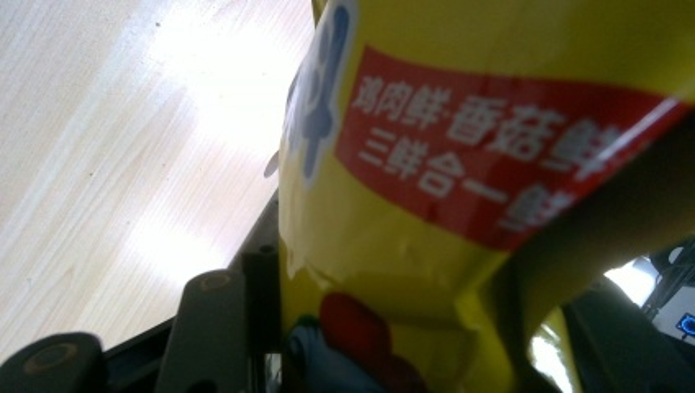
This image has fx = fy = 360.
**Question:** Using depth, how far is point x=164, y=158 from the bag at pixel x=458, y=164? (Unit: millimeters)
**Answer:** 278 mm.

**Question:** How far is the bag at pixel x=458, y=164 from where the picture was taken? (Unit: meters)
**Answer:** 0.048 m.

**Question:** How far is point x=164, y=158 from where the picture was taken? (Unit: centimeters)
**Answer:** 27.6 cm.

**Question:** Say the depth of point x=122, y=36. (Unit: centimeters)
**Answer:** 17.8 cm.

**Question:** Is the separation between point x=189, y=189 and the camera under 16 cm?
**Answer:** No.

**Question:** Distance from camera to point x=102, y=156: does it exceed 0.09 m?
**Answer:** Yes.

